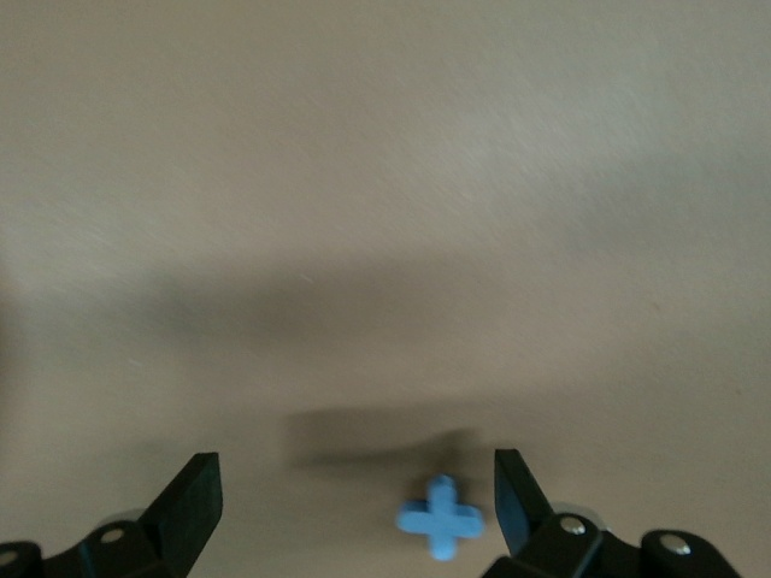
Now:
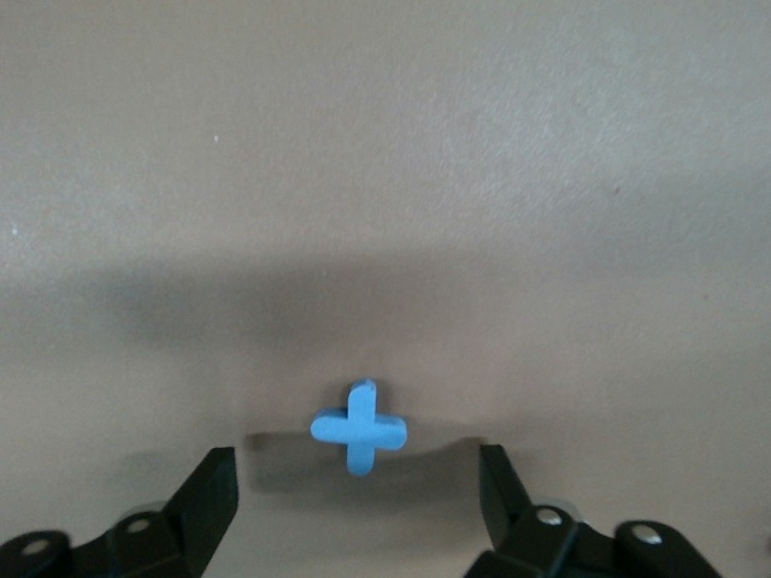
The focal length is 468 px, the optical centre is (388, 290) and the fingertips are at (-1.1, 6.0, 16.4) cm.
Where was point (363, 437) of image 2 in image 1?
[444, 528]
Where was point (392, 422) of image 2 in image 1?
[468, 513]
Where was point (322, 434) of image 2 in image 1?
[405, 526]
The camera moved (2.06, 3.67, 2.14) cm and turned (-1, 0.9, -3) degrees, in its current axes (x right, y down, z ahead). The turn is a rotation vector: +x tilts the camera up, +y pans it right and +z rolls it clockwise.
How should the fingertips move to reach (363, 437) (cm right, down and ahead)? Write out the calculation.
Same point in image 1: (444, 528)
Lens distortion: small
Without the rotation = (444, 528) rotated by (1, -0.9, 3) degrees = (424, 520)
Disparity in y = 520 − 437 = 83 px
Pixels from centre = 520 − 290 = 230 px
Depth = (focal length × move down − pixels from centre × move ahead) ÷ disparity = (468 × 3.67 − 230 × 2.14) ÷ 83 = (1717.56 − 492.2) ÷ 83 = 1225.36 ÷ 83 = 14.8 cm
Right of the camera = (x − centre x) × depth ÷ focal length = (363 − 388) × 14.8 ÷ 468 = -0.8 cm
Down from the camera = (y − centre y) × depth ÷ focal length = (437 − 290) × 14.8 ÷ 468 = 4.6 cm
From the fingertips = (right, down, depth) − fingertips = (-0.8, 4.6, 14.8) − (-1.1, 6.0, 16.4) = (0.3, -1.4, -1.6) cm
Between the fingers? maybe
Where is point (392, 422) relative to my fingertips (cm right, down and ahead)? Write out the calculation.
Same point in image 1: (468, 513)
Lens distortion: small
Without the rotation = (468, 513) rotated by (1, -0.9, 3) degrees = (448, 506)
Disparity in y = 506 − 422 = 84 px
Pixels from centre = 506 − 290 = 216 px
Depth = (focal length × move down − pixels from centre × move ahead) ÷ disparity = (468 × 3.67 − 216 × 2.14) ÷ 84 = (1717.56 − 462.24) ÷ 84 = 1255.32 ÷ 84 = 14.9 cm
Right of the camera = (x − centre x) × depth ÷ focal length = (392 − 388) × 14.9 ÷ 468 = 0.1 cm
Down from the camera = (y − centre y) × depth ÷ focal length = (422 − 290) × 14.9 ÷ 468 = 4.2 cm
From the fingertips = (right, down, depth) − fingertips = (0.1, 4.2, 14.9) − (-1.1, 6.0, 16.4) = (1.2, -1.8, -1.5) cm
Between the fingers? no
